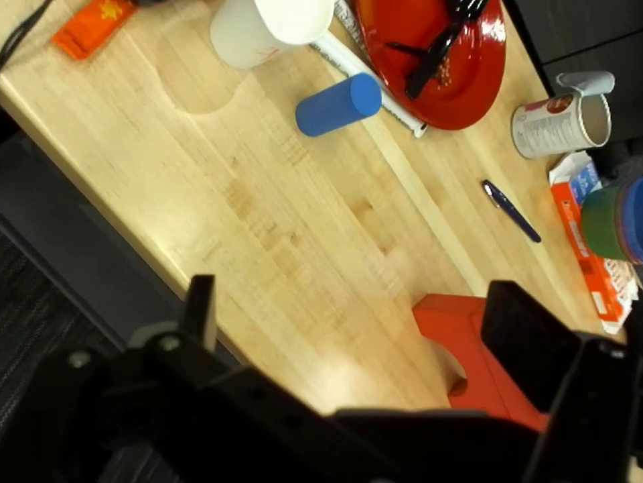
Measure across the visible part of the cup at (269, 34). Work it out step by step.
Physical size ≈ 9.9 cm
Opposite edges: (210, 34), (323, 34)
Size in pixels = 323 − 210 = 113 px
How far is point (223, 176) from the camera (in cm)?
44.8
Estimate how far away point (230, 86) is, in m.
0.455
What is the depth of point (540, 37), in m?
0.928
